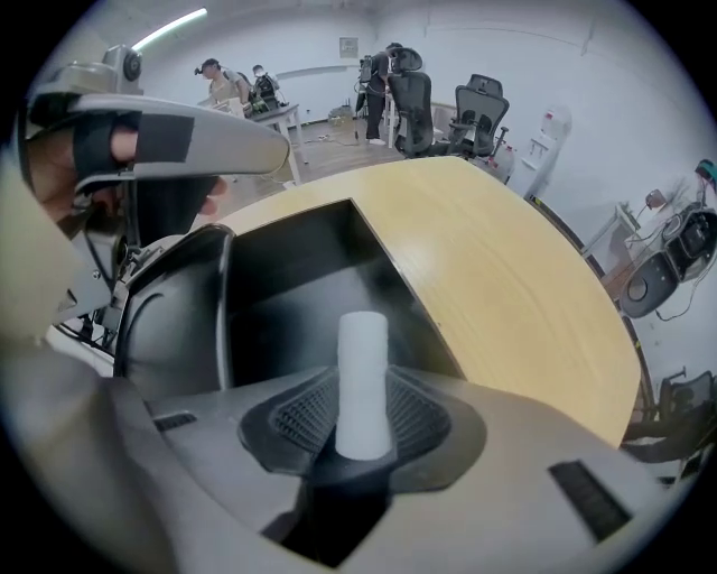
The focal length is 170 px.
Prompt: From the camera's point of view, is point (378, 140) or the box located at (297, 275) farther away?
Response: Point (378, 140)

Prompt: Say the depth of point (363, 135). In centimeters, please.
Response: About 254 cm

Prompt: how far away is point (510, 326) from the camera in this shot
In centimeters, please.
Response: About 13 cm

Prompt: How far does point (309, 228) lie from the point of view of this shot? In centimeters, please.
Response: About 15 cm

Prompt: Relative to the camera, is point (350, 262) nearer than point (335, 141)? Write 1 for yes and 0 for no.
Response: 1

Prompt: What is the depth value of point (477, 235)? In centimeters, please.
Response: About 19 cm

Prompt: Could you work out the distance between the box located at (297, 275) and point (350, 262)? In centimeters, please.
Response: About 6 cm

